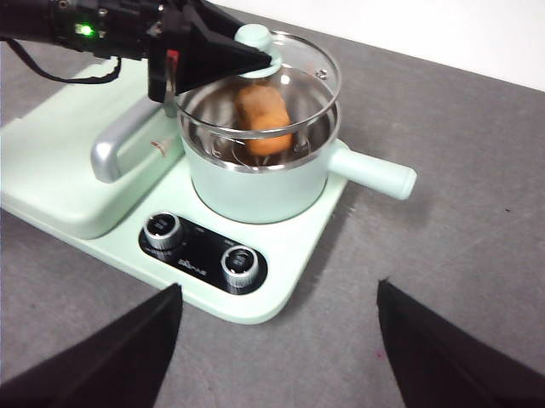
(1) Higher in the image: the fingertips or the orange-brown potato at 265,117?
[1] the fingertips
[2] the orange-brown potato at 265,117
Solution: 2
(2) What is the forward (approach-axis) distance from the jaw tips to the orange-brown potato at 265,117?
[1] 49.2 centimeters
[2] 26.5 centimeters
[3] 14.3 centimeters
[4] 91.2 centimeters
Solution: 2
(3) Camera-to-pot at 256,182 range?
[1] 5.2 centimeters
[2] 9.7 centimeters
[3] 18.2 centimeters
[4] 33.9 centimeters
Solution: 4
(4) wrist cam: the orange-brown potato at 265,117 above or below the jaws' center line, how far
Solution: 1.6 centimeters up
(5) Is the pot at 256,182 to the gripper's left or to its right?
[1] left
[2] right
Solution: 1
